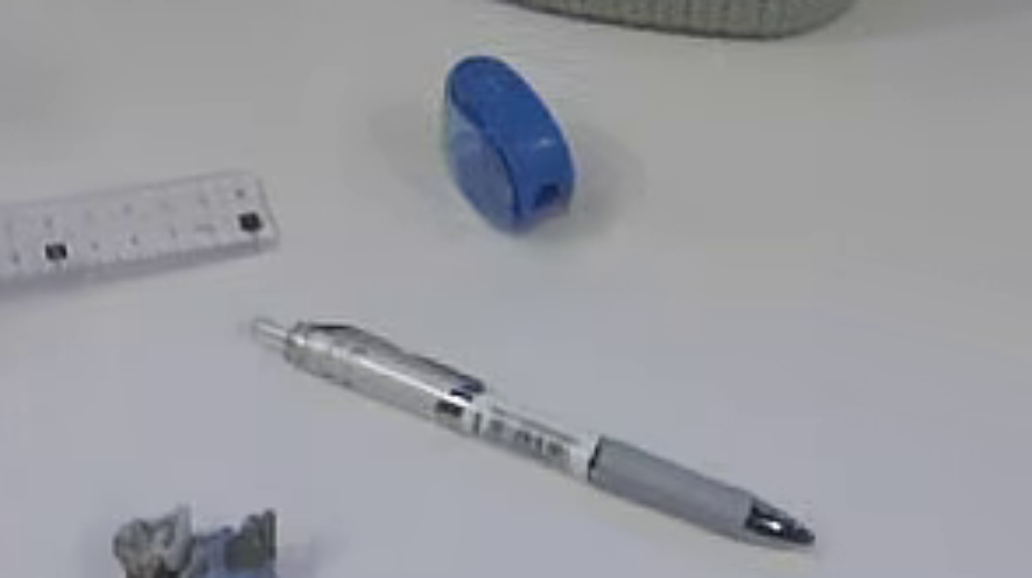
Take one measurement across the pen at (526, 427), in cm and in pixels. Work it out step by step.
True size ≈ 15.1 cm
Edge pixels: (255, 319), (814, 543)
Size in pixels = √((814 − 255)² + (543 − 319)²) = 602 px
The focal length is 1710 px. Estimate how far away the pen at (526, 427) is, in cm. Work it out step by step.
Depth = focal length × true size ÷ size in pixels = 1710 × 15.1 ÷ 602 = 42.9 cm
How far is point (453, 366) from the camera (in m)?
0.43
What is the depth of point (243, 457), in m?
0.42
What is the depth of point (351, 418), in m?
0.42
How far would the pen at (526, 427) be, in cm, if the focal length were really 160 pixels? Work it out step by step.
Depth = focal length × true size ÷ size in pixels = 160 × 15.1 ÷ 602 = 4.0 cm
